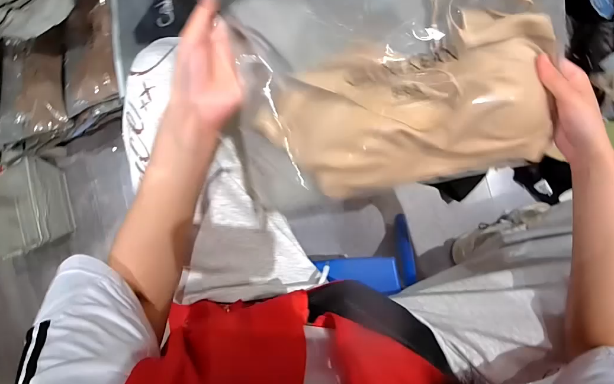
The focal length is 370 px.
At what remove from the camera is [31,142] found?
694mm

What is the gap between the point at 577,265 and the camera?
283 millimetres

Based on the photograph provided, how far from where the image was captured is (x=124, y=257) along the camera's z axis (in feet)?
1.038

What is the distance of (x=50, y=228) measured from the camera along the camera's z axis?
0.779m

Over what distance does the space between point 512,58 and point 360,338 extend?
10.33 inches

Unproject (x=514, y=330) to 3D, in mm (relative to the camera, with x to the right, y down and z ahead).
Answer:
(221, 163, 338)

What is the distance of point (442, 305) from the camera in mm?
415

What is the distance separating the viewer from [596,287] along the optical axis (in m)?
0.257

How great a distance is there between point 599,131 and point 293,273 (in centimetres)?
38.2

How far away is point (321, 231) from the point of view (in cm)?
79.7

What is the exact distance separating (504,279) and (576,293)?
0.113 meters

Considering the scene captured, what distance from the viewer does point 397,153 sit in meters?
0.311

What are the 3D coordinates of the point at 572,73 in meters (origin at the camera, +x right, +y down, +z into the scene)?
(0.237, -0.101, 0.252)

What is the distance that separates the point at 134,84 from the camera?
366 millimetres

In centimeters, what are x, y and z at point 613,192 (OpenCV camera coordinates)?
(27.8, 1.1, 24.8)
